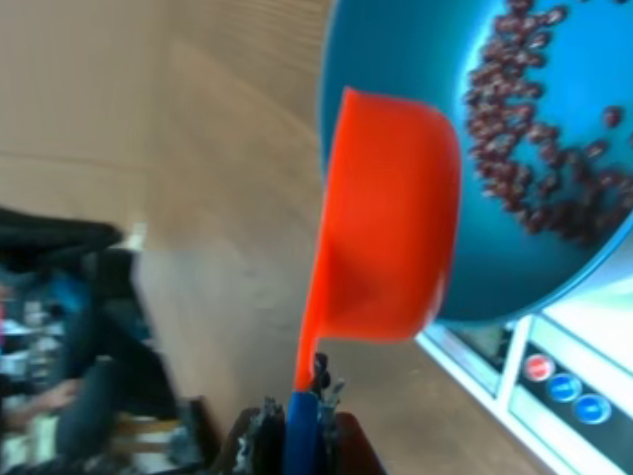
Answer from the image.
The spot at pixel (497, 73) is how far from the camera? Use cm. It's roughly 24.6 cm from the lens.
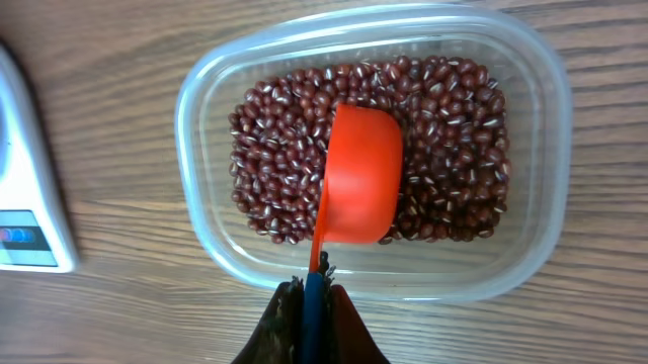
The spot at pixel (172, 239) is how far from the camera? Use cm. It's roughly 26.0 cm from the lens.
